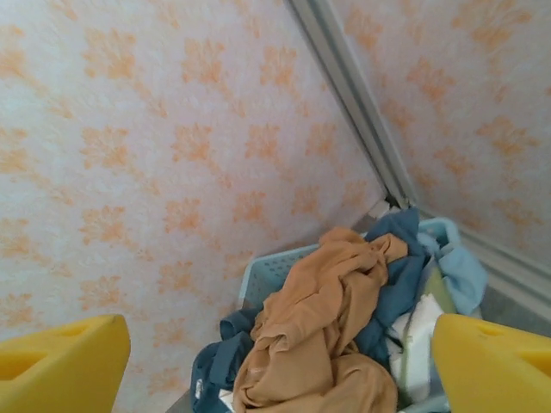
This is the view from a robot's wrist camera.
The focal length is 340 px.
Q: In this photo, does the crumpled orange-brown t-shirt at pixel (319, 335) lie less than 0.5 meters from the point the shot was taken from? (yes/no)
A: yes
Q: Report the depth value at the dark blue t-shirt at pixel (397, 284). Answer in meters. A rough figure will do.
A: approx. 0.35 meters
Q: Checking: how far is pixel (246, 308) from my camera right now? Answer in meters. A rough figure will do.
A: approx. 0.47 meters
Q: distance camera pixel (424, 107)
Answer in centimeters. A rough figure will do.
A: approx. 39 centimeters
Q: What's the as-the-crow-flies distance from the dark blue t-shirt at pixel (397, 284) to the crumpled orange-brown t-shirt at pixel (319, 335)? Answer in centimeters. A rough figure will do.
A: approx. 10 centimeters
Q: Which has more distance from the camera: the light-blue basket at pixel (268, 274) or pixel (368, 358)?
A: the light-blue basket at pixel (268, 274)
